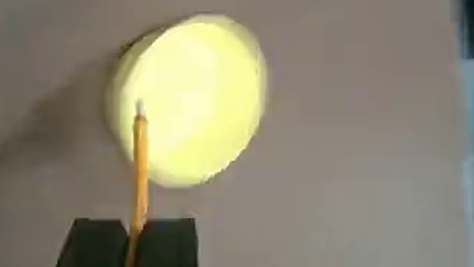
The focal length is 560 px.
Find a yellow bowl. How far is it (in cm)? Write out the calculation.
Position in the image: (196, 72)
Opposite edges: (164, 31), (218, 172)
Apparent size = √((218 − 164)² + (172 − 31)²) = 151 px
Real size ≈ 11.3 cm
Depth = focal length × real size / apparent size = 560 × 11.3 / 151 = 41.9 cm
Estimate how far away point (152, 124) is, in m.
0.428
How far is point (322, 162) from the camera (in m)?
0.546
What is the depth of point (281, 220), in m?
0.528
